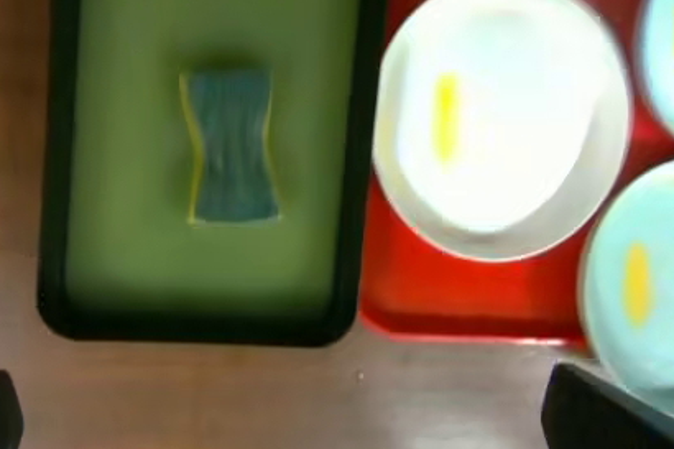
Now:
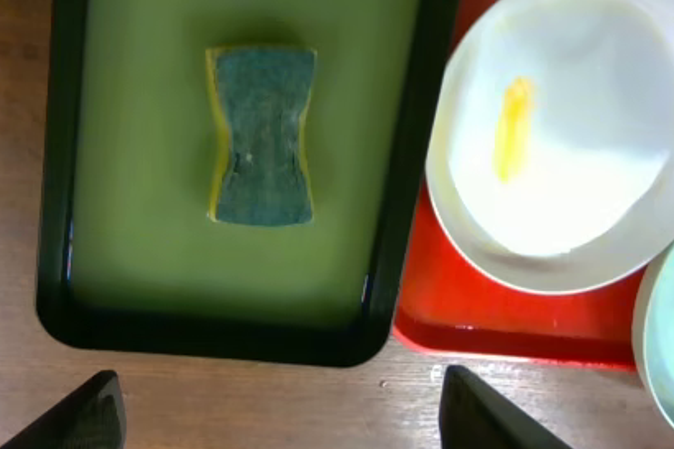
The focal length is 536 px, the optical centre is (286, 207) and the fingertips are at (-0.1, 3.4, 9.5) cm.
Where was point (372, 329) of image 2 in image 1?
[342, 309]
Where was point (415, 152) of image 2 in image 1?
[362, 144]
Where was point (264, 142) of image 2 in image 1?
[232, 149]
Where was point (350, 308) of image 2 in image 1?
[322, 295]
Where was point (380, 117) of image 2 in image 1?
[332, 122]
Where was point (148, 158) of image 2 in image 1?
[134, 174]
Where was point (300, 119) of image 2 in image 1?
[262, 128]
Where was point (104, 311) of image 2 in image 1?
[98, 314]
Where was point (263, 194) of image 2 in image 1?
[235, 194]
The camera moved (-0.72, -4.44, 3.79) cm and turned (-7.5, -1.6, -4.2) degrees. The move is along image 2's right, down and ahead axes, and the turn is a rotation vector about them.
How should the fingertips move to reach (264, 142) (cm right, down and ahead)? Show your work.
In image 1: (232, 149)
Lens distortion: small
Without the rotation = (232, 149) rotated by (7.5, 1.6, 4.2) degrees = (253, 73)
Parallax in y = 73 - 142 = -69 px
Pixels from centre = 73 - 207 = -134 px
Depth = (focal length * move down - pixels from centre * move ahead) / parallax = (536 * (-4.44) - (-134) * 3.79) / (-69) = (-2379.84 - (-507.86)) / (-69) = -1871.98 / (-69) = 27.1 cm
Right of the camera = (x - centre x) * depth / focal length = (264 - 286) * 27.1 / 536 = -1.1 cm
Down from the camera = (y - centre y) * depth / focal length = (142 - 207) * 27.1 / 536 = -3.3 cm
From the fingertips = (right, down, depth) - fingertips = (-1.1, -3.3, 27.1) - (-0.1, 3.4, 9.5) = (-1.0, -6.7, 17.6) cm
Between the fingers? no
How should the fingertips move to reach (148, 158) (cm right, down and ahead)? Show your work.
In image 1: (134, 174)
Lens distortion: small
Without the rotation = (134, 174) rotated by (7.5, 1.6, 4.2) degrees = (153, 92)
Parallax in y = 92 - 158 = -66 px
Pixels from centre = 92 - 207 = -115 px
Depth = (focal length * move down - pixels from centre * move ahead) / parallax = (536 * (-4.44) - (-115) * 3.79) / (-66) = (-2379.84 - (-435.85)) / (-66) = -1943.99 / (-66) = 29.5 cm
Right of the camera = (x - centre x) * depth / focal length = (148 - 286) * 29.5 / 536 = -7.6 cm
Down from the camera = (y - centre y) * depth / focal length = (158 - 207) * 29.5 / 536 = -2.7 cm
From the fingertips = (right, down, depth) - fingertips = (-7.6, -2.7, 29.5) - (-0.1, 3.4, 9.5) = (-7.5, -6.1, 20.0) cm
Between the fingers? no
